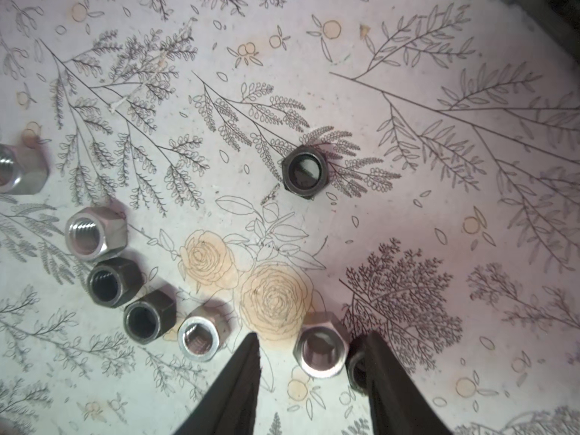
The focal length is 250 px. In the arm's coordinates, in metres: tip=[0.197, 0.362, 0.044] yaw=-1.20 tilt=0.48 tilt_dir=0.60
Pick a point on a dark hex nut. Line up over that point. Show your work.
Dark hex nut: at (355, 368)
Going straight down, the gripper lands at: (316, 323)
Error right in the picture ~ 0.018 m
Error up in the picture ~ -0.020 m
Picture right, in the arm's axes = (cos(yaw), sin(yaw)) = (cos(-1.20), sin(-1.20)) = (0.362, -0.932)
Picture up, in the arm's axes = (-sin(yaw), cos(yaw)) = (0.932, 0.362)
Move = error right * picture right + error up * picture up = 0.018 * (0.362, -0.932) + (-0.020) * (0.932, 0.362) = (-0.012, -0.024) m
New position = tip + move = (0.197, 0.362) + (-0.012, -0.024) = (0.185, 0.338) m
Length of the move = sqrt((-0.012)**2 + (-0.024)**2) = 0.027 m
Lined up before moving (within 0.02 m)? 0.027 >= 0.02, so no
